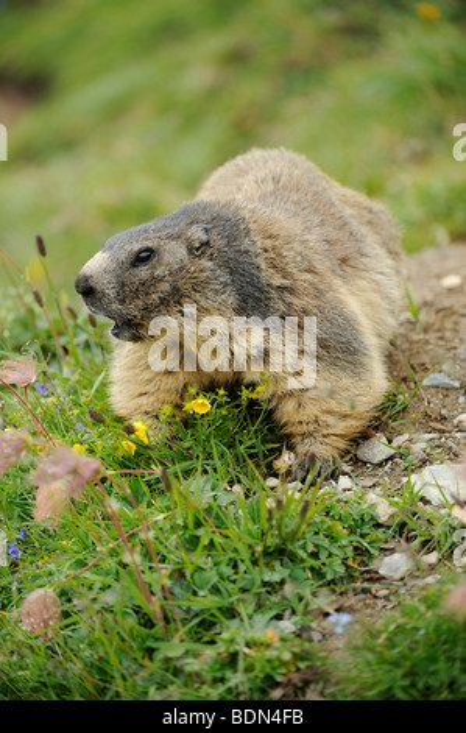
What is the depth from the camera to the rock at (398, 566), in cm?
323.2
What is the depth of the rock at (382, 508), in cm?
346.8
